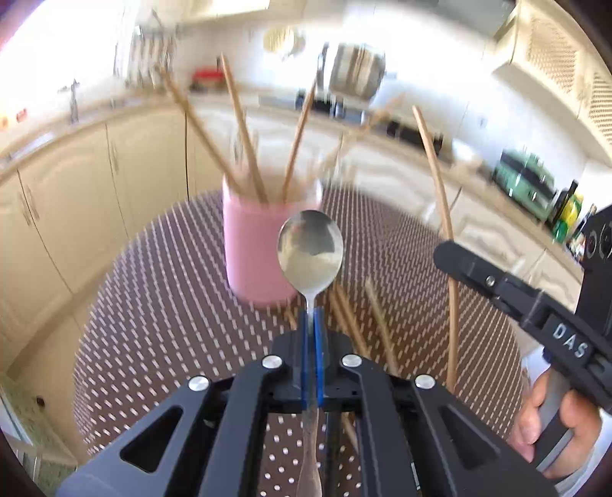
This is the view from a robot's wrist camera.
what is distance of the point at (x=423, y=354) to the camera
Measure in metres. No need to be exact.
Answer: 0.21
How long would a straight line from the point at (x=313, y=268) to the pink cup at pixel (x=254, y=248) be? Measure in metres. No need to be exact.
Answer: 0.08
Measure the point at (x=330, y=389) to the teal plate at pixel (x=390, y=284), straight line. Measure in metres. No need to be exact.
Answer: can't see any teal plate
